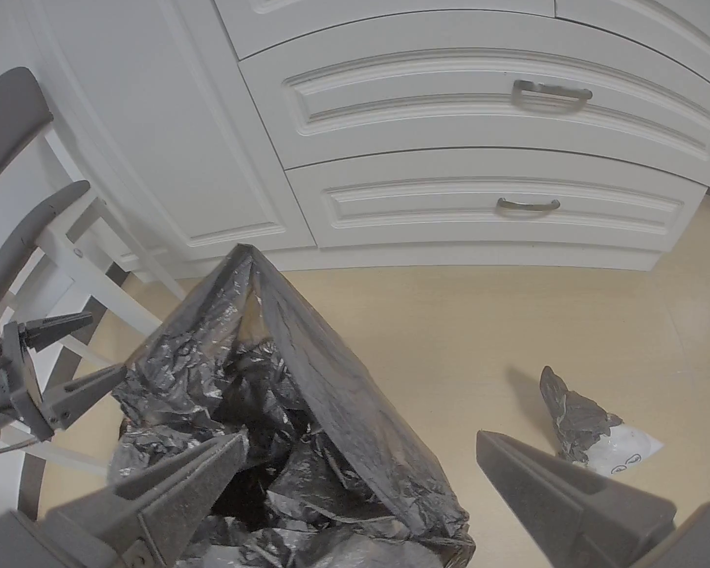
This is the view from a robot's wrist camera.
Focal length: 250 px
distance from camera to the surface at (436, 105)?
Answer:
Approximately 0.291 m.
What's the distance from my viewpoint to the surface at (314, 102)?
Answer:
Approximately 0.312 m.
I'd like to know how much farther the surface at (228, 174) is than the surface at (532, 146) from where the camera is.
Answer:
Approximately 0.123 m.
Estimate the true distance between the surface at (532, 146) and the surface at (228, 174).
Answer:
Approximately 0.497 m.
